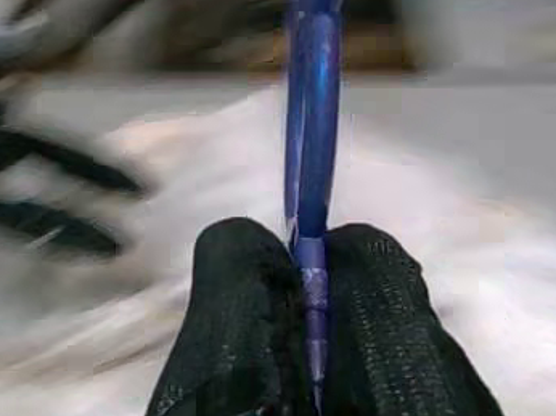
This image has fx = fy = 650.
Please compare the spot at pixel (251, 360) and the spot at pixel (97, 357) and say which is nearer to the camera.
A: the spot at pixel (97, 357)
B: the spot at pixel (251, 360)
B
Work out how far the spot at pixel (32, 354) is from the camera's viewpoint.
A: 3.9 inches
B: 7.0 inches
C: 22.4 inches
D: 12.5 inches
D
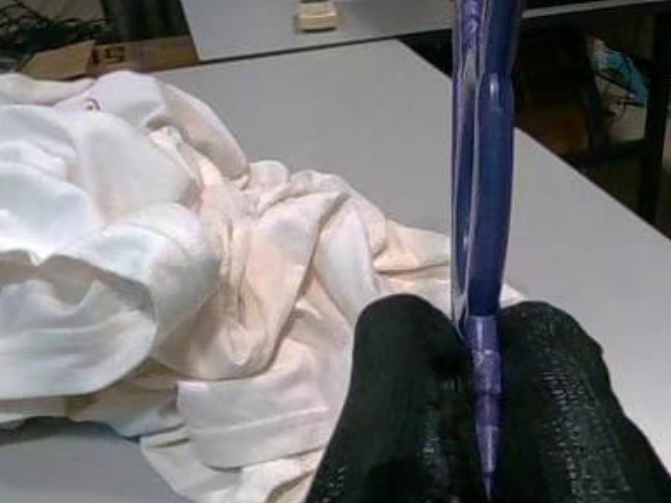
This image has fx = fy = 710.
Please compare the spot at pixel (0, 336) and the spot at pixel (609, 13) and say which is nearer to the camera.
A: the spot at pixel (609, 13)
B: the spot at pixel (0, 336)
B
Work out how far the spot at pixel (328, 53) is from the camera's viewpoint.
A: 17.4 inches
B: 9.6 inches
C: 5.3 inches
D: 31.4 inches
D
